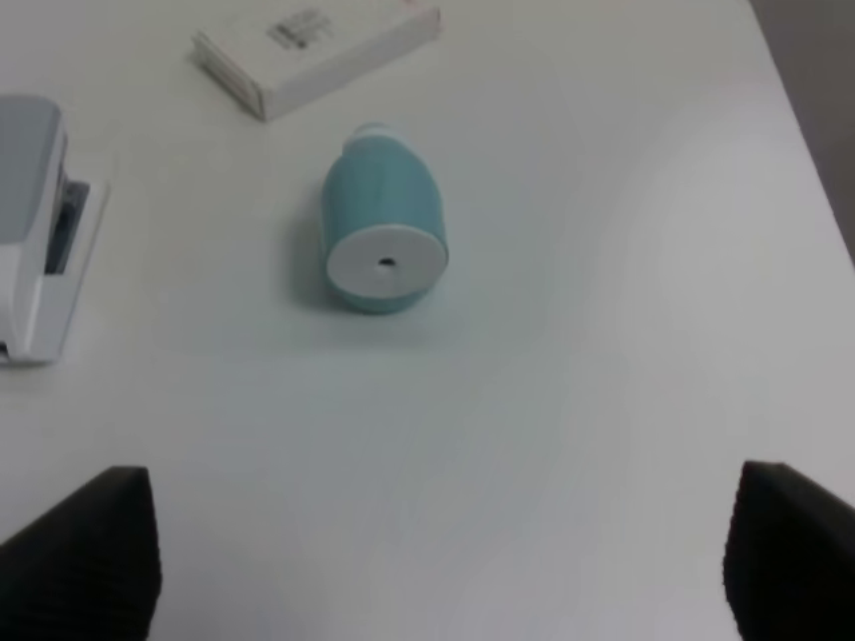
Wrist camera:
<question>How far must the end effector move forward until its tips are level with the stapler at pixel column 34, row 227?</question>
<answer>approximately 27.1 centimeters</answer>
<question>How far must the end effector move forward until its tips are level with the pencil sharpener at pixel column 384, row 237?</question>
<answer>approximately 26.3 centimeters</answer>
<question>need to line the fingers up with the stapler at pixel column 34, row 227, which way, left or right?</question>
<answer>left</answer>
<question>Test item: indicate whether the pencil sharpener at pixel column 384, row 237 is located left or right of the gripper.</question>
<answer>left</answer>
